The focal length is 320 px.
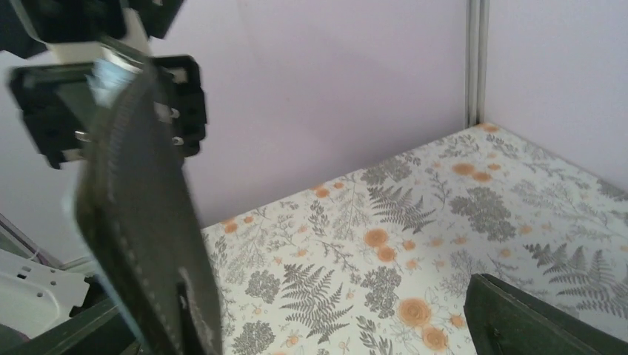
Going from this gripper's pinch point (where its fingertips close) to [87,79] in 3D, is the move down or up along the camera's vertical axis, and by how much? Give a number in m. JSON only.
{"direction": "up", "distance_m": 0.089}

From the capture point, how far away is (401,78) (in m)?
0.669

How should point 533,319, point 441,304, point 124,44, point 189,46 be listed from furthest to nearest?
point 189,46
point 441,304
point 124,44
point 533,319

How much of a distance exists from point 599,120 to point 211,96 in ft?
2.128

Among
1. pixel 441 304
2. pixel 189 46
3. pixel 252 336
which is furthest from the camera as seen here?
pixel 189 46

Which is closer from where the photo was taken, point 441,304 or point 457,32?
point 441,304

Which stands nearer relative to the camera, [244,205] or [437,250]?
[437,250]

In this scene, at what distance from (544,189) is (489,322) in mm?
562

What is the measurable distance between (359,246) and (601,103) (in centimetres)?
43.2

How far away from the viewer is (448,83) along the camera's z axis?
705 mm

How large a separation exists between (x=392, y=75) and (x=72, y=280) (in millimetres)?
633

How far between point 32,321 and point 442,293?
1.599 feet

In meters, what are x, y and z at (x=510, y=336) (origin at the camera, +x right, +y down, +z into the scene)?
(0.047, 0.038, 0.076)

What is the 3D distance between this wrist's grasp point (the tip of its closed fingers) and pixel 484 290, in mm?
46

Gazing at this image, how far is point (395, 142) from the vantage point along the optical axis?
0.749 meters

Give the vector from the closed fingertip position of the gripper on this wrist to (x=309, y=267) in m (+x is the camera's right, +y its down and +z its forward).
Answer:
(-0.012, 0.111, 0.433)

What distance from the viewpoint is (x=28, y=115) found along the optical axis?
17.2 centimetres

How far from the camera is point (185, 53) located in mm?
541

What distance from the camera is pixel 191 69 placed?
21.3 cm

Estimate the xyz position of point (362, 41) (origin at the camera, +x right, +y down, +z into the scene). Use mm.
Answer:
(90, -268, 608)

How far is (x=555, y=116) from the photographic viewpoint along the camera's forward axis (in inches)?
22.27

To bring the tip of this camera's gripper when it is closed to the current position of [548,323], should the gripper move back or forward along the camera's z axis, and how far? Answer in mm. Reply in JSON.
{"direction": "back", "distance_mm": 32}

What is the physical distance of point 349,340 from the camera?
1.361ft

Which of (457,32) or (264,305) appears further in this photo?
(457,32)

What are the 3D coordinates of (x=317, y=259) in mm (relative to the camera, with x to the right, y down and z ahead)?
(3, 133, 537)

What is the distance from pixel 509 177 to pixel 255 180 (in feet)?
1.659

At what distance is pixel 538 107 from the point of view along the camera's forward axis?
59.3 centimetres
